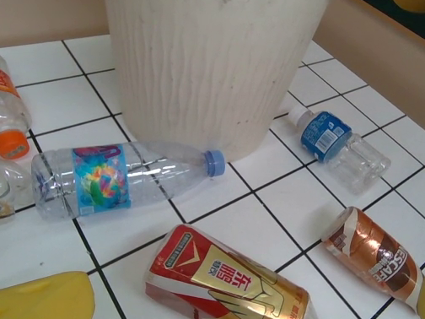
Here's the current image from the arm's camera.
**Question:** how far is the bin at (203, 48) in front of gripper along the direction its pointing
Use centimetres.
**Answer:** about 25.0cm

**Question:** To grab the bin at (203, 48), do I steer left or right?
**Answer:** left

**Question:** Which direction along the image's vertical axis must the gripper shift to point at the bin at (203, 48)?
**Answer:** up

